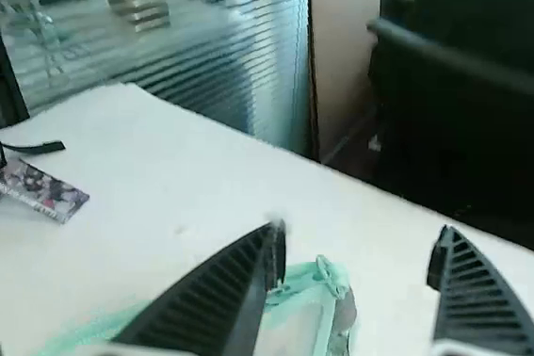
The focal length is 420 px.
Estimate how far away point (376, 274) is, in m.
0.448
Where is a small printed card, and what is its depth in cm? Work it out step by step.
Location: (43, 189)
Opposite edges: (31, 208), (49, 174)
Size in the image = sqrt((49 - 31)**2 + (208 - 174)**2) = 38 px
Physical size ~ 4.7 cm
Depth = focal length * physical size / size in the image = 420 * 4.7 / 38 = 51.9 cm
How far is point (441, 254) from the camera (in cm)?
11.9
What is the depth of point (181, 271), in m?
0.438
